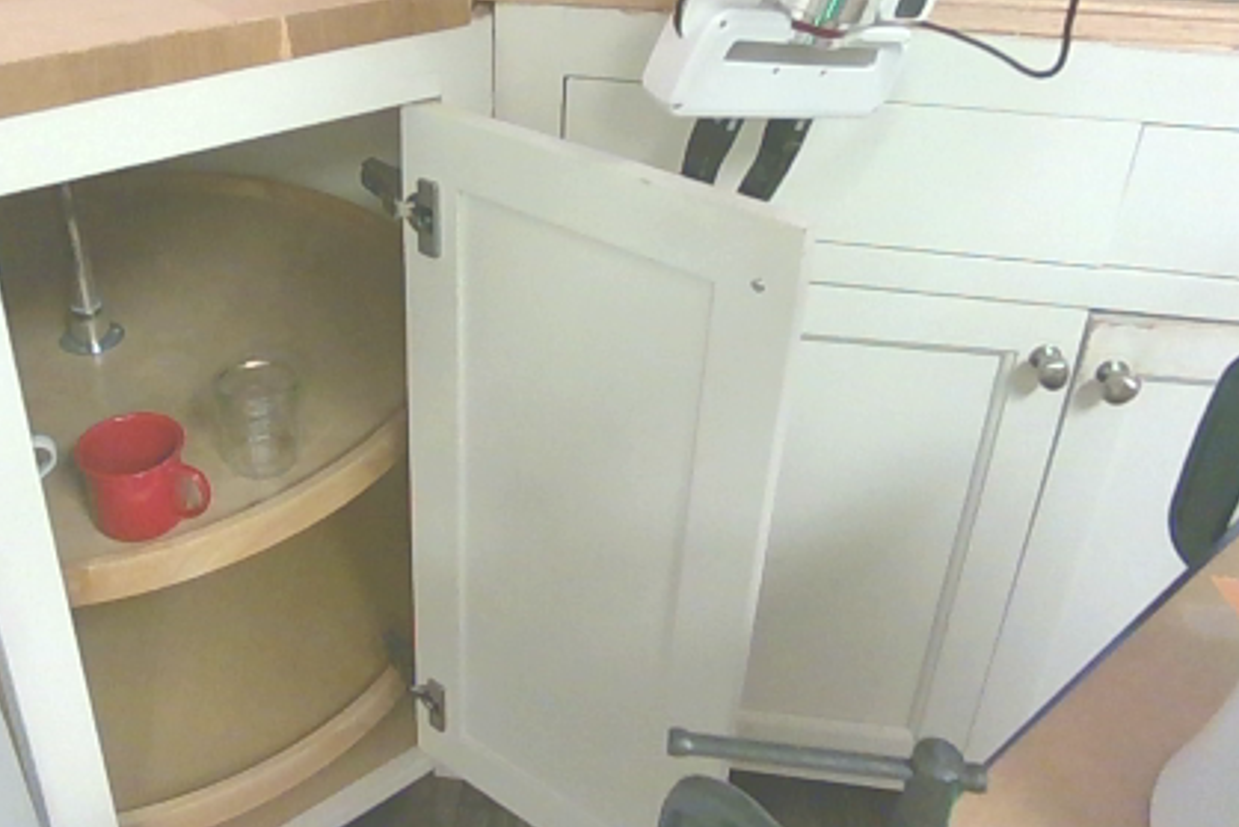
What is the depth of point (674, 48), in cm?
69.3
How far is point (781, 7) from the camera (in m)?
0.70
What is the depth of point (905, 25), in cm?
75.3
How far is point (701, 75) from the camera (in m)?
0.70
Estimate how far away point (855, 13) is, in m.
0.70
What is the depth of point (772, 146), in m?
0.80
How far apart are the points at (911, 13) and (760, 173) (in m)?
0.14
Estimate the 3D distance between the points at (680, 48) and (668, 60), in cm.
1.1
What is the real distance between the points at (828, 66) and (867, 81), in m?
0.04
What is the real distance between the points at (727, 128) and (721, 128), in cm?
0.5
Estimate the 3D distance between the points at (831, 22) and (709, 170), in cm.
12.1
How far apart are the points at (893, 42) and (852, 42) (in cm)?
3.5
